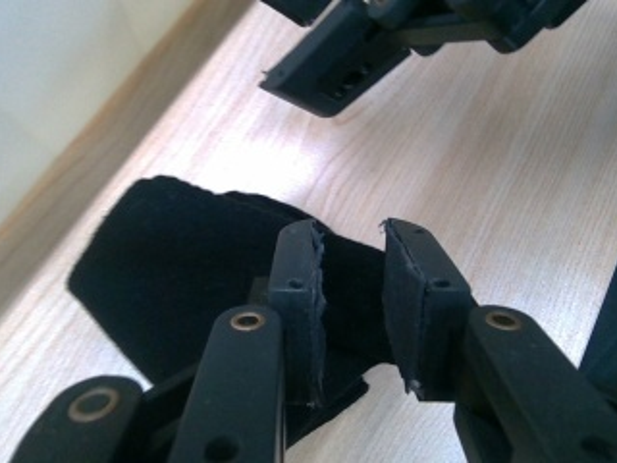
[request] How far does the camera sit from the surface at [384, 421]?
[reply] 155 mm
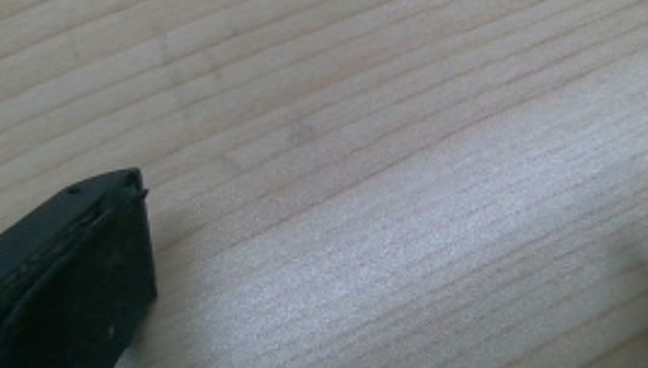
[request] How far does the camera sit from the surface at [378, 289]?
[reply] 98 mm
